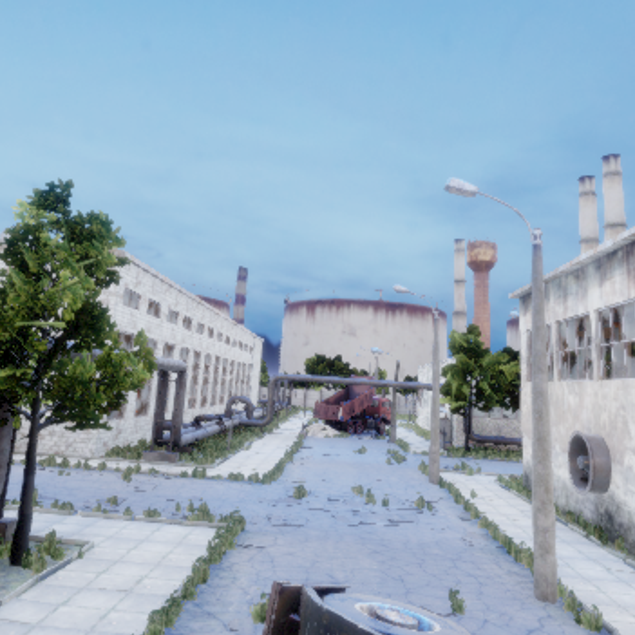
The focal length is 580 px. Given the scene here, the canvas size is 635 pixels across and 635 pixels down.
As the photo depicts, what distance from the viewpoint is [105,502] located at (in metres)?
20.9

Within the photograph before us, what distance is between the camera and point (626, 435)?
19.8 metres

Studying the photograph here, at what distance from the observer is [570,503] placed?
80.3ft

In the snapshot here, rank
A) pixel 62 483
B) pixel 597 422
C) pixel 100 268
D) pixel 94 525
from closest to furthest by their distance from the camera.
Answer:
pixel 100 268 → pixel 94 525 → pixel 597 422 → pixel 62 483

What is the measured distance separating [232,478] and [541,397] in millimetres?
16699

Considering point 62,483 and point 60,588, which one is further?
point 62,483

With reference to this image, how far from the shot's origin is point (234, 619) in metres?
11.7

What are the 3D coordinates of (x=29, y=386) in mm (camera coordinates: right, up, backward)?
(-6721, -1545, -13568)

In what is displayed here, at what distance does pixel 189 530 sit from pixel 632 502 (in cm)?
1398

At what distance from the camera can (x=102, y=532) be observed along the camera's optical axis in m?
17.3

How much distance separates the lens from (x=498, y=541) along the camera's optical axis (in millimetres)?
19733

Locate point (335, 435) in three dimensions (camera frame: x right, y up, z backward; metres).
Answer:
(1.55, -10.43, -54.43)

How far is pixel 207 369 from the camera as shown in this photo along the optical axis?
194ft

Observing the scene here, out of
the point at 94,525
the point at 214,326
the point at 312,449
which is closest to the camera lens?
the point at 94,525

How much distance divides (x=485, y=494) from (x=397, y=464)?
999cm

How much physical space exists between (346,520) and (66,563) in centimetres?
991

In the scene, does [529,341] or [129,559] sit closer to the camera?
[129,559]

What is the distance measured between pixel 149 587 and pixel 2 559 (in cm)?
396

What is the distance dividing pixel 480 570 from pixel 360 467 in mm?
19197

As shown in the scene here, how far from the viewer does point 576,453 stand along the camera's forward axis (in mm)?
22876

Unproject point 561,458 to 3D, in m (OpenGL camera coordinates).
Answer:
(10.22, -5.78, -25.47)

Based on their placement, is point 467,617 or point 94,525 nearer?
point 467,617

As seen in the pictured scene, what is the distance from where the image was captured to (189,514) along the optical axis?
19.1 meters
